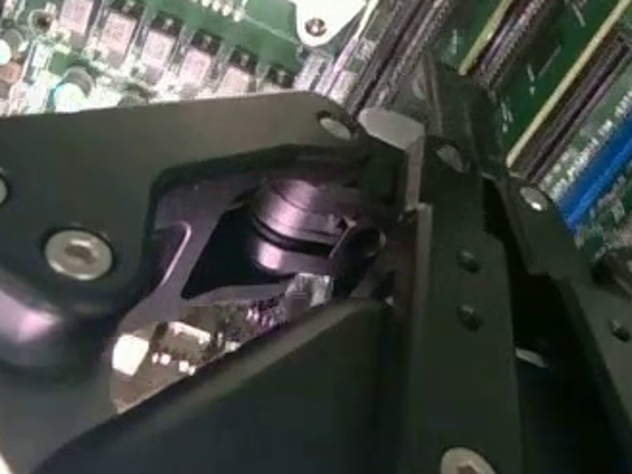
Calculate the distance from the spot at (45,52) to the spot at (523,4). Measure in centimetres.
Roughly 12.3 centimetres.
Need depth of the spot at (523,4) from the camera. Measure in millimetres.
Roughly 176 millimetres.
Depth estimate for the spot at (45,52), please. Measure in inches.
Roughly 7.9 inches.
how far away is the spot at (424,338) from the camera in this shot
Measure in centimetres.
Roughly 8.0 centimetres.
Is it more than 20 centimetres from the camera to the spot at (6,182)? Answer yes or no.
No.
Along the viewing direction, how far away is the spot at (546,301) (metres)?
Roughly 0.107 metres.
